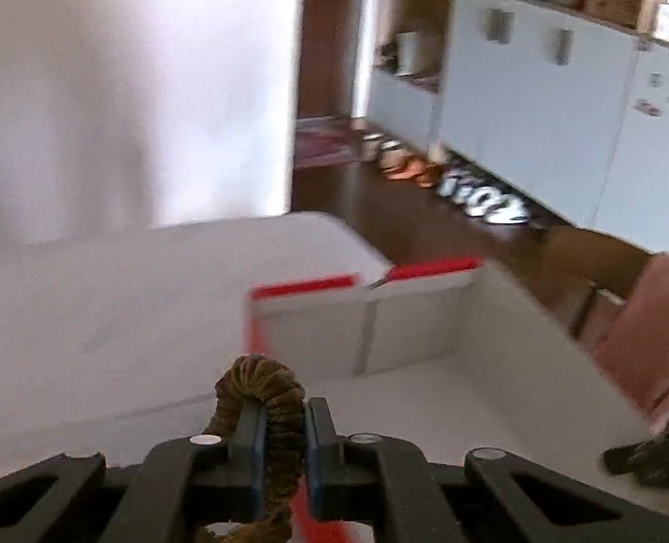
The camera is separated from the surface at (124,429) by 16.1 in.
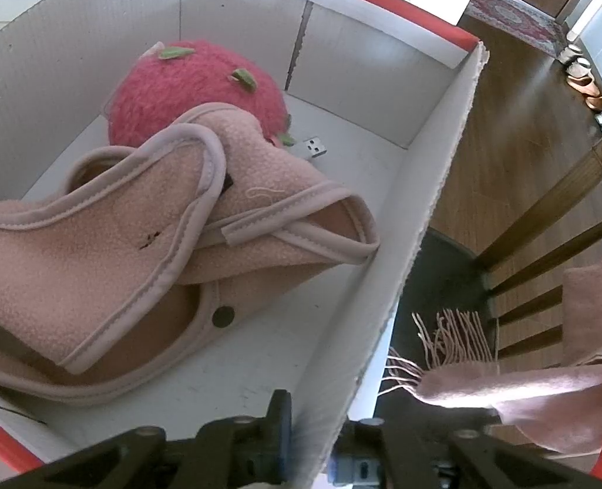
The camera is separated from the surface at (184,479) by 2.6 in.
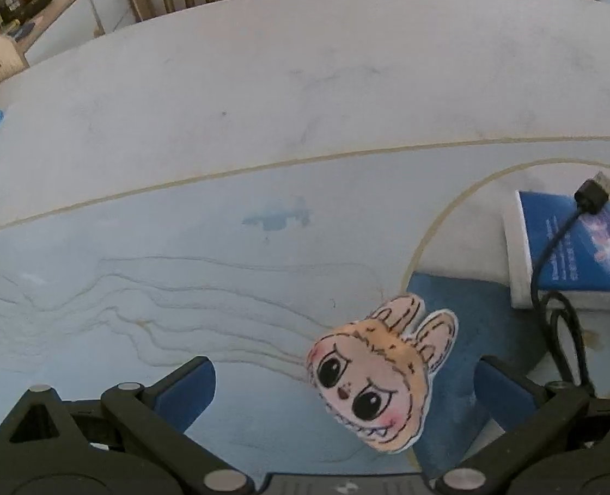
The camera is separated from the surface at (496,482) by 2.1 in.
